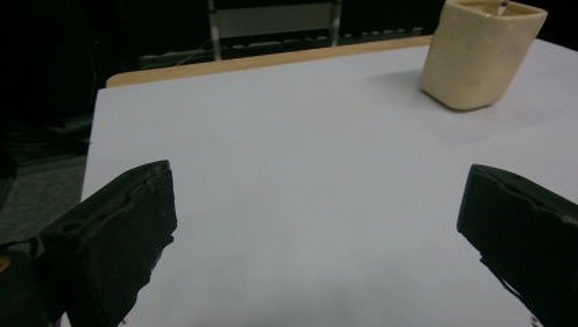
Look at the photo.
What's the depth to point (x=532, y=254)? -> around 6.7 centimetres
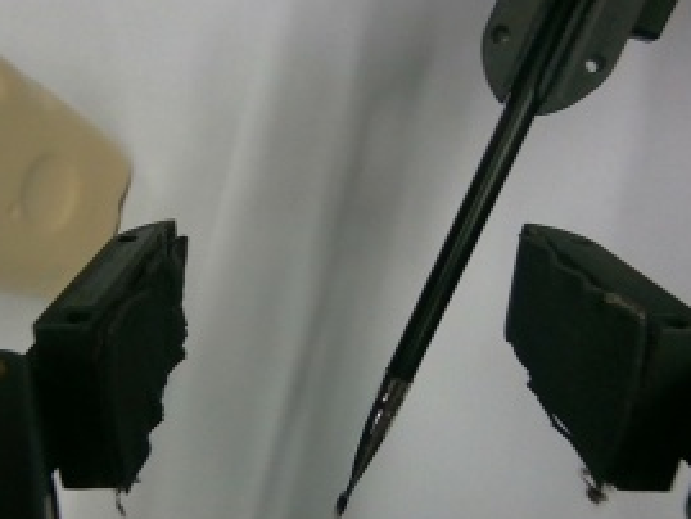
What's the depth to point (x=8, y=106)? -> around 17.9 centimetres
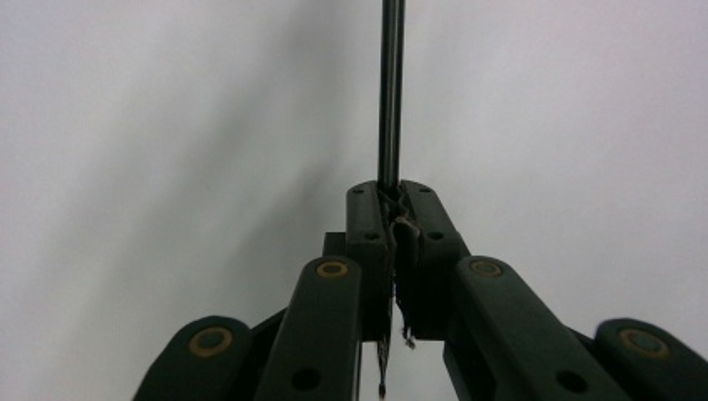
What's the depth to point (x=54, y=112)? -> around 15.1 centimetres
